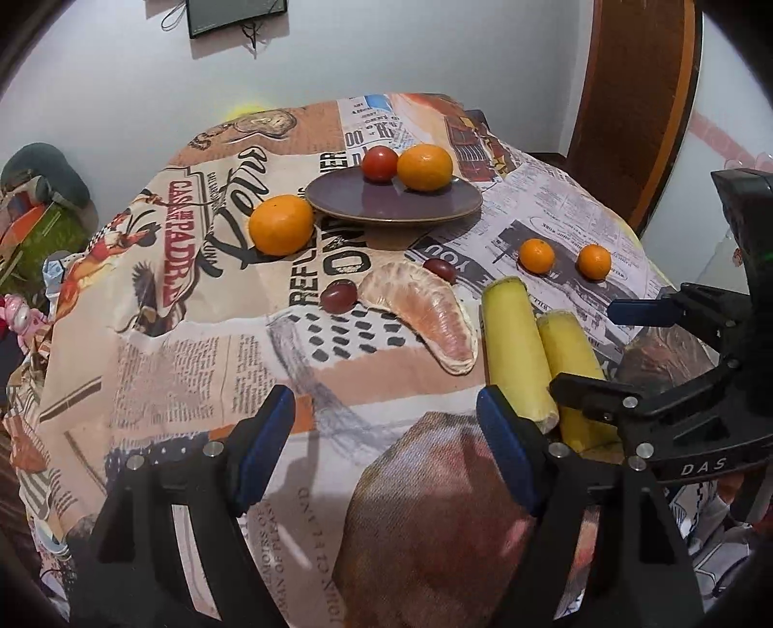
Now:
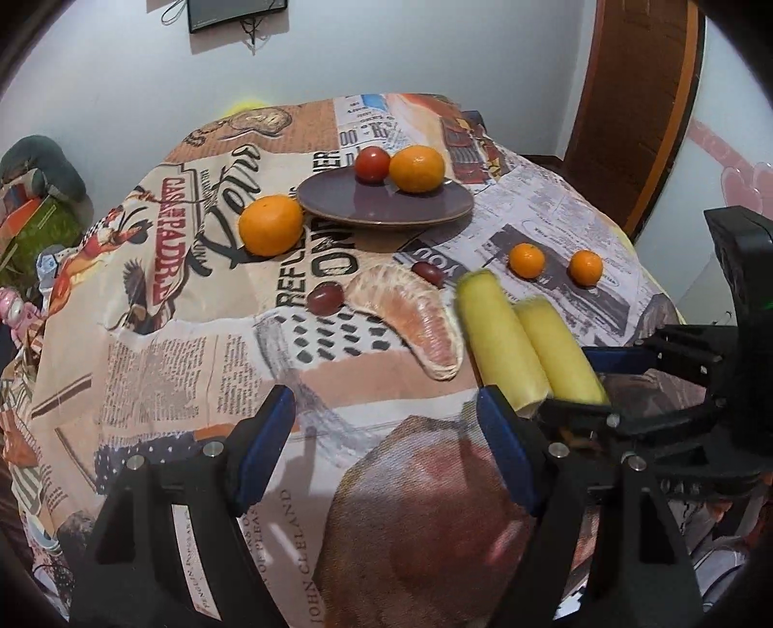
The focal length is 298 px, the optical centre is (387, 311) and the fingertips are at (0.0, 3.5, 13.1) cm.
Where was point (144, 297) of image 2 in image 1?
[154, 299]
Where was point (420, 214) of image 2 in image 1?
[429, 212]
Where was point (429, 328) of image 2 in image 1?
[443, 323]
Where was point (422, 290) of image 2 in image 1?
[436, 286]
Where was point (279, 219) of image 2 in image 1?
[289, 219]
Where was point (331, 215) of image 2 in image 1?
[341, 214]
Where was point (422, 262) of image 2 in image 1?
[433, 259]
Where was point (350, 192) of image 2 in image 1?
[358, 191]
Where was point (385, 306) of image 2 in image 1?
[400, 303]
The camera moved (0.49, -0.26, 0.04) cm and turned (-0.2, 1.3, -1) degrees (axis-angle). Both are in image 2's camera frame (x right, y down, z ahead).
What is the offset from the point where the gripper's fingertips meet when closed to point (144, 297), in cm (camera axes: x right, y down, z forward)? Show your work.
Match in image 1: (154, 299)
Lens distortion: too large to triangulate
Depth by eye ~ 21.4 cm
Right of the camera ~ -23.3 cm
Down from the camera ~ -1.3 cm
From the fingertips = (right, down, depth) - fingertips = (-23.3, -1.3, 21.4) - (0.0, 3.5, 13.1) = (-23.3, -4.8, 8.3) cm
Between the fingers? no
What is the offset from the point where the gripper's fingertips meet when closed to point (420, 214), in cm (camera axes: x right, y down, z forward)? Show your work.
Match in image 1: (429, 212)
Lens distortion: small
Without the rotation = (429, 212) rotated by (0.2, -1.3, 1) degrees = (424, 212)
Shift in x = 424 - 420 = 4 px, too small to triangulate
Depth by eye ~ 30.0 cm
Right of the camera ~ 3.5 cm
Down from the camera ~ -10.1 cm
From the fingertips = (right, down, depth) - fingertips = (3.5, -10.1, 30.0) - (0.0, 3.5, 13.1) = (3.5, -13.6, 16.9) cm
Between the fingers? no
